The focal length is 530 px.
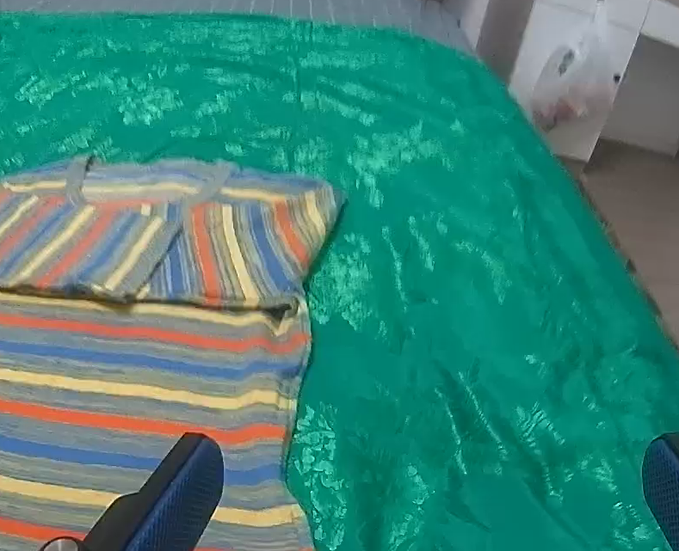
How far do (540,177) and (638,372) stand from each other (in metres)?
0.345

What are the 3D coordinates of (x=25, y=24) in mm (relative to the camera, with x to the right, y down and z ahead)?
(-708, -534, 900)

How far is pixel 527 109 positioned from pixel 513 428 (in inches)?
58.20

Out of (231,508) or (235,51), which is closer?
(231,508)

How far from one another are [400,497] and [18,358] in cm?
28.0

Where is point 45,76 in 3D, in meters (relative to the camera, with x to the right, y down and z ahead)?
(-0.486, -0.313, 0.708)

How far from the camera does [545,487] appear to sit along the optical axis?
296mm

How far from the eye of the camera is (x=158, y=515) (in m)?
0.081

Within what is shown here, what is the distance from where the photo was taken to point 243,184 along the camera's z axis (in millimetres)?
507

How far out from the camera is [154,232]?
43.2cm

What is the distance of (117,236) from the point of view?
0.426 metres

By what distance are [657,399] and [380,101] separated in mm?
519

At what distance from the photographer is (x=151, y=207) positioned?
0.458m

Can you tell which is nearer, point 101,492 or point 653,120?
point 101,492

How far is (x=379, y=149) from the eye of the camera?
59.4 cm

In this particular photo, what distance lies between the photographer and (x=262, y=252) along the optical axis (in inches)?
16.96

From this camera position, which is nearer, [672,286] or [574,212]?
[574,212]

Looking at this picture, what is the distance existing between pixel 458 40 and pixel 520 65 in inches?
15.47

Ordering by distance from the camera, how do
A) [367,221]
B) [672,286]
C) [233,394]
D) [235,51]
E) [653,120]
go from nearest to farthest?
1. [233,394]
2. [367,221]
3. [235,51]
4. [672,286]
5. [653,120]

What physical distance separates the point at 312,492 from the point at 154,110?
54.3cm

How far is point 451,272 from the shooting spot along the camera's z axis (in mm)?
438

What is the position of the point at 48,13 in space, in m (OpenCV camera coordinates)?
(-0.702, -0.596, 0.975)

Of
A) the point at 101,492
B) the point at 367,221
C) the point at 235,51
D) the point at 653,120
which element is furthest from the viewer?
the point at 653,120
